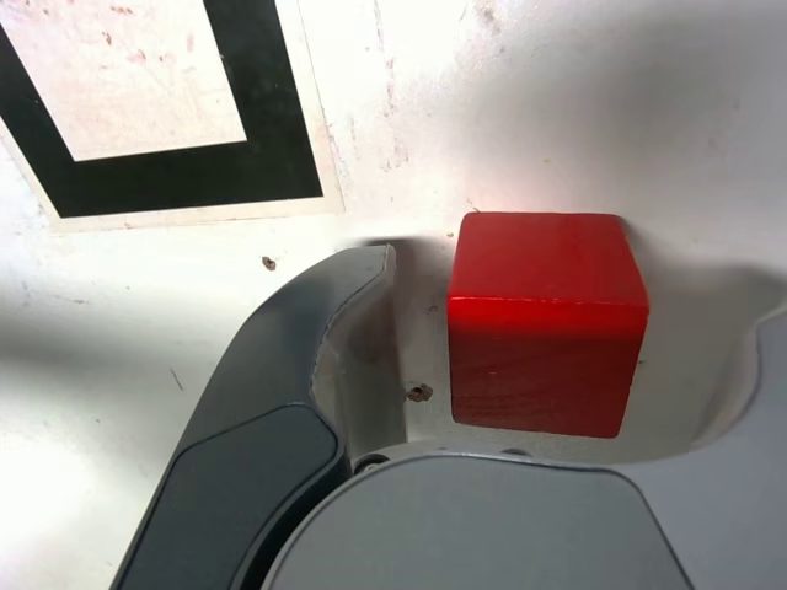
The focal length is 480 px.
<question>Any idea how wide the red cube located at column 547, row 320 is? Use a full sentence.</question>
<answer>The red cube located at column 547, row 320 has a width of 0.040m.</answer>
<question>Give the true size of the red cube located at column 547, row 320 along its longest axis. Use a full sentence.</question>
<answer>Along its longest axis, the red cube located at column 547, row 320 measures 0.056m.</answer>
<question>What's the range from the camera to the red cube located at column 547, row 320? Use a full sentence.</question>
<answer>Relative to the camera, the red cube located at column 547, row 320 sits at a depth of 0.100m.</answer>
